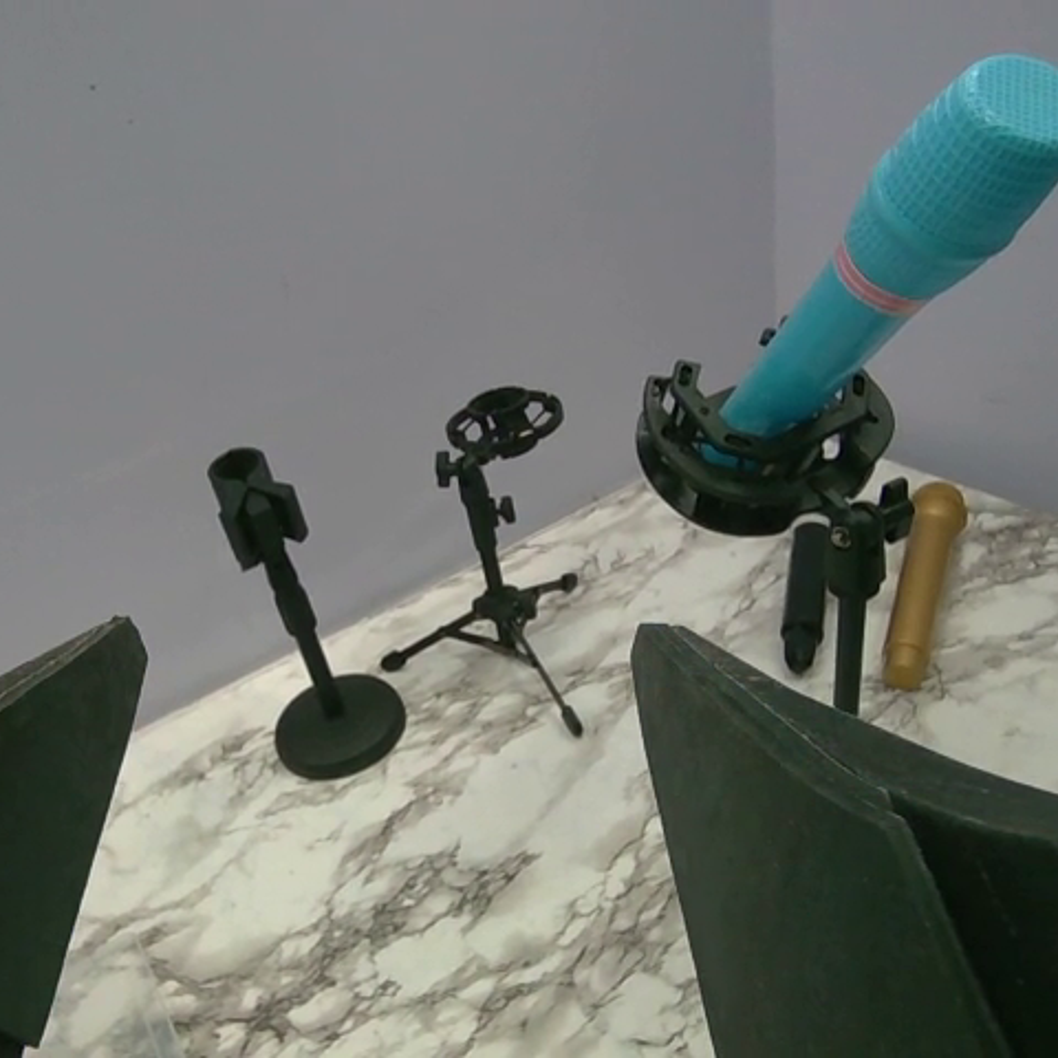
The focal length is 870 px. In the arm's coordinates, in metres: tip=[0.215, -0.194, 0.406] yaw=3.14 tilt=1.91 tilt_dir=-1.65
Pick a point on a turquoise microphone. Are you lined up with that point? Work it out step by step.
Turquoise microphone: at (929, 210)
Spot straight below the gripper: below the picture
Error right in the picture ≈ 0.158 m
Error up in the picture ≈ 0.140 m
Picture right, in the arm's axes = (cos(yaw), sin(yaw)) = (cos(3.14), sin(3.14)) = (-1.000, 0.002)
Picture up, in the arm's axes = (-sin(yaw), cos(yaw)) = (-0.002, -1.000)
Move = error right × picture right + error up × picture up = 0.158 × (-1.000, 0.002) + 0.140 × (-0.002, -1.000) = (-0.158, -0.140) m
Target = tip + move = (0.215, -0.194) + (-0.158, -0.140) = (0.057, -0.334) m
Length of the move = √((-0.158)² + (-0.140)²) = 0.211 m
Lined up (within 0.02 m)? 0.211 ≥ 0.02, so no
